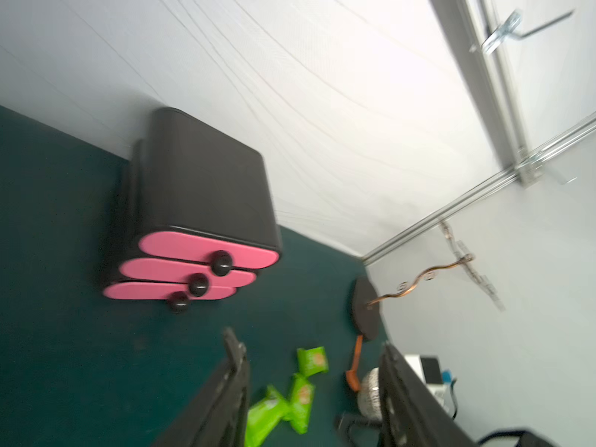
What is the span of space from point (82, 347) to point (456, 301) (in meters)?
0.836

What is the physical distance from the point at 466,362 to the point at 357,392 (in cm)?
33.6

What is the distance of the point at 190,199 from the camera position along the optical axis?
0.293 metres

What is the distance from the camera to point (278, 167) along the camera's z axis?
1.891ft

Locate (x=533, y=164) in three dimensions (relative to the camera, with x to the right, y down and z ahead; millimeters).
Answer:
(635, -149, 623)

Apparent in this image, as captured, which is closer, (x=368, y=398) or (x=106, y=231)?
(x=106, y=231)

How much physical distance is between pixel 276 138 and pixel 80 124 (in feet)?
1.058

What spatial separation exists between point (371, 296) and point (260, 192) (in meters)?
0.571

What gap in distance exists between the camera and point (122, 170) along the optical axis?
1.468 feet

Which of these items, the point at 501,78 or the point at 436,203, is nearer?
the point at 501,78

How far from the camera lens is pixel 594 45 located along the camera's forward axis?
439 millimetres

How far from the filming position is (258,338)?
47.5 cm

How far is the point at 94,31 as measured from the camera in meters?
0.336

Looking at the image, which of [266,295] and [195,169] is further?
[266,295]

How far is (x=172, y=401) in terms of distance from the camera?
1.135 feet

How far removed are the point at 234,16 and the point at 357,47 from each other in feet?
0.639

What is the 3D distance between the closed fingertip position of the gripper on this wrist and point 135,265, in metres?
0.274

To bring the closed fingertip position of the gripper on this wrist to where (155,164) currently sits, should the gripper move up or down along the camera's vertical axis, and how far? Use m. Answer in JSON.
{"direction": "up", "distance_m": 0.109}

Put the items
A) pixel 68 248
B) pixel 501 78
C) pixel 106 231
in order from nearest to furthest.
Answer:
pixel 68 248 → pixel 106 231 → pixel 501 78

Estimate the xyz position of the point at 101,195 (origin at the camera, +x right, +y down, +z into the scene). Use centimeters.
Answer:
(-30.2, -4.1, 40.8)

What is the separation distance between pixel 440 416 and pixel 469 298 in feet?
2.636

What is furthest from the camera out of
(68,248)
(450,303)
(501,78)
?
(450,303)

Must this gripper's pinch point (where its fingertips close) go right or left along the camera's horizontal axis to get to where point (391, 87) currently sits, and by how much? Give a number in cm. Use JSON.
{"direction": "right", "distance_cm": 17.5}

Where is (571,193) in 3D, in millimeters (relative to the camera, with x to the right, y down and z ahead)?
(711, -74, 595)

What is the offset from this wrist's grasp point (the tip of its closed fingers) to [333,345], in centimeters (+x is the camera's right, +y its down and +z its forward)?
(8.0, 22.3, 50.4)

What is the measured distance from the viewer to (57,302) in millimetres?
317

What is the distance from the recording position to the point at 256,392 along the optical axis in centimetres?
42.5
